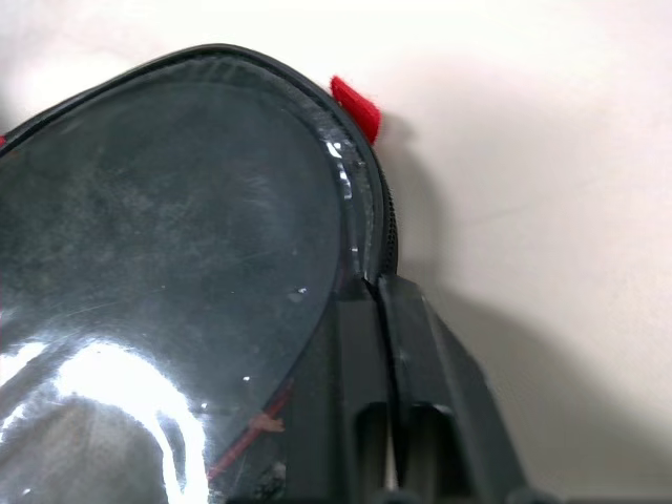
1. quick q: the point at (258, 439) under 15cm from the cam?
yes
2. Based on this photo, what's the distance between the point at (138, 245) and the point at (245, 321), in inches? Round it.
2in
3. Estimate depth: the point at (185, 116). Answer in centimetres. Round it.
15cm
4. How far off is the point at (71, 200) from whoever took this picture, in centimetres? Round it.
15cm
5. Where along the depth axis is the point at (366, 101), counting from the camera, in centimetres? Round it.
13cm
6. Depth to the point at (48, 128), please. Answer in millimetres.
169mm
